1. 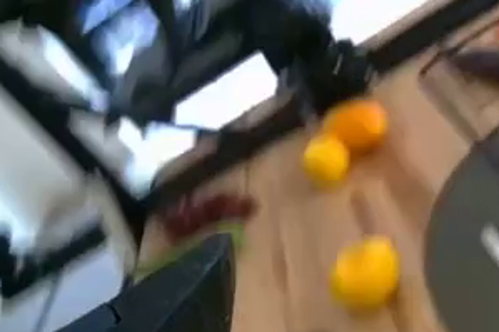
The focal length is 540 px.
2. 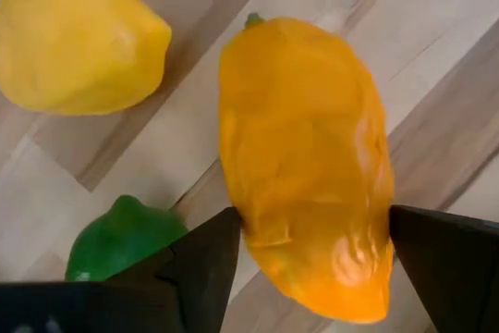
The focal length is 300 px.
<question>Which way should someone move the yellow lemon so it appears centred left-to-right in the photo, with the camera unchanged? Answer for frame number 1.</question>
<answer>left</answer>
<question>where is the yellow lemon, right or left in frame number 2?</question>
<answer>left</answer>
